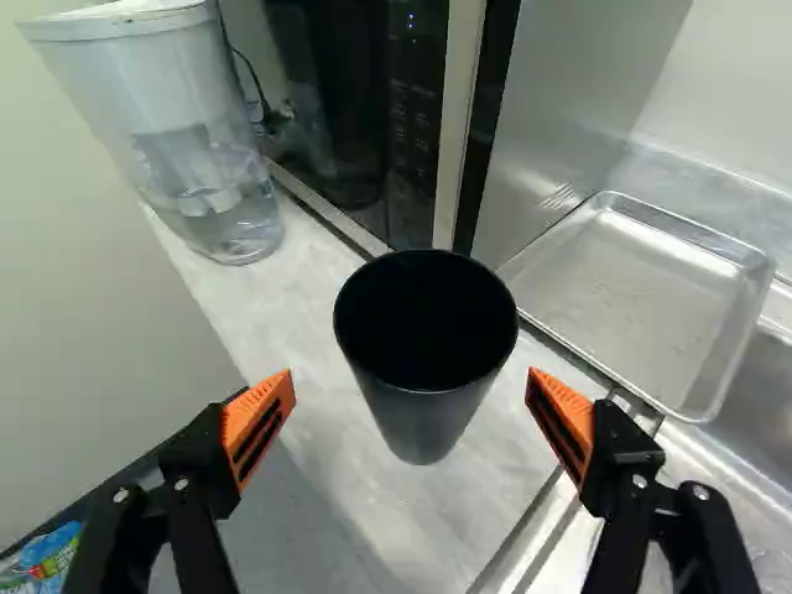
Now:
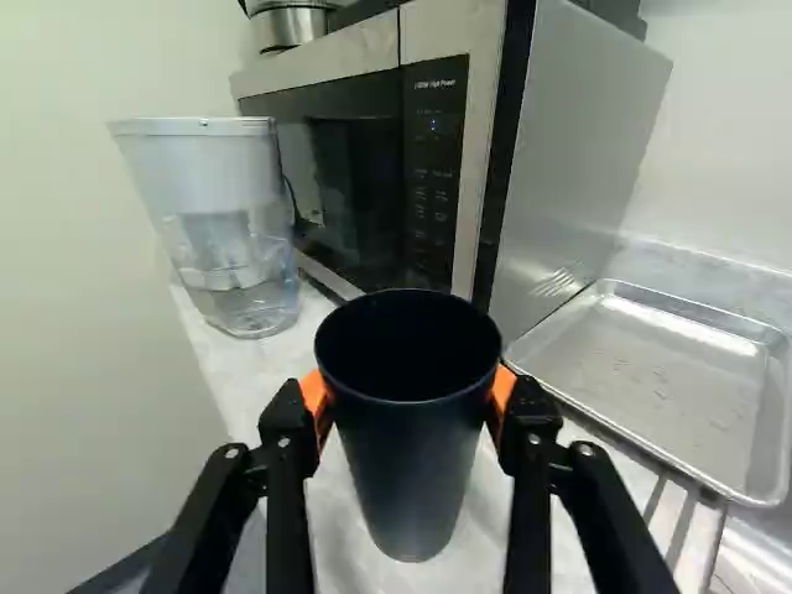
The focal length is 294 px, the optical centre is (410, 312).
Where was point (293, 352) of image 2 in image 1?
[284, 278]
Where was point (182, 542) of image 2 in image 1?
on the gripper
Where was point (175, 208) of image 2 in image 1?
[121, 128]
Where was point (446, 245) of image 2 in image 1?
[428, 177]
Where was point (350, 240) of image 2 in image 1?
[326, 157]
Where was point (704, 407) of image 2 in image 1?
[668, 330]
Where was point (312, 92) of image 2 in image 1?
out of view
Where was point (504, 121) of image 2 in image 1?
[496, 26]
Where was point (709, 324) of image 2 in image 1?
[699, 245]
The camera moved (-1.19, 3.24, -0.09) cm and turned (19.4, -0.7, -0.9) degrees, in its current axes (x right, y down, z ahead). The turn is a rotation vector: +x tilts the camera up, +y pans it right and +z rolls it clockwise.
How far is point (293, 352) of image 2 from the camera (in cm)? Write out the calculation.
Same point in image 1: (284, 278)
Lens distortion: small
Without the rotation = (284, 278) rotated by (-19.4, 0.7, 0.9) degrees = (286, 377)
Shift in y = 377 − 352 = 25 px
Pixels from centre = 377 − 312 = 65 px
Depth = (focal length × move down − pixels from centre × move ahead) ÷ shift = (294 × 3.24 − 65 × (-0.09)) ÷ 25 = (952.56 − (-5.85)) ÷ 25 = 958.41 ÷ 25 = 38.3 cm
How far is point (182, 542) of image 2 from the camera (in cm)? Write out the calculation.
Same point in image 1: it moves with the camera, so can't triangulate
Depth by eye ≈ 8.5 cm
